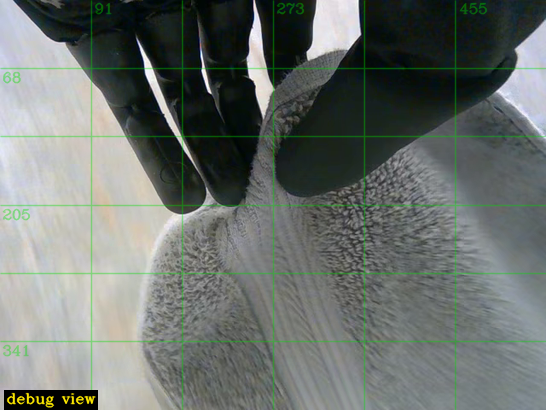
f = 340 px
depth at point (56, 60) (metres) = 0.573
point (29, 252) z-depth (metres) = 0.507
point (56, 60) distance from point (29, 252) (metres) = 0.330
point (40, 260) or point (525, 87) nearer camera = point (40, 260)
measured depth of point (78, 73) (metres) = 0.575
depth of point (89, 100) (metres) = 0.567
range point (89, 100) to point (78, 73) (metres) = 0.057
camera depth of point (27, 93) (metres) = 0.554
